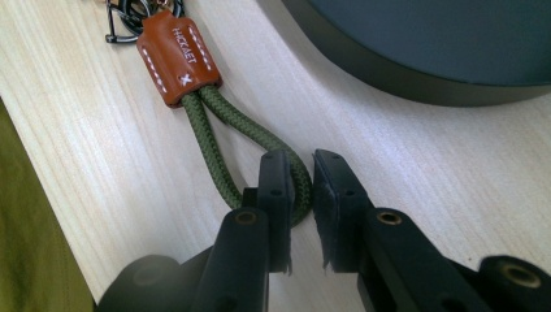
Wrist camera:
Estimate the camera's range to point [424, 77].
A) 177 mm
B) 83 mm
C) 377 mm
B

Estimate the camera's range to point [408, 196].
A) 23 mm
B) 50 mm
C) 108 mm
C

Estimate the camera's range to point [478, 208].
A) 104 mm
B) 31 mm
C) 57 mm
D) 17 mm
A

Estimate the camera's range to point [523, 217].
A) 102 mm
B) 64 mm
A

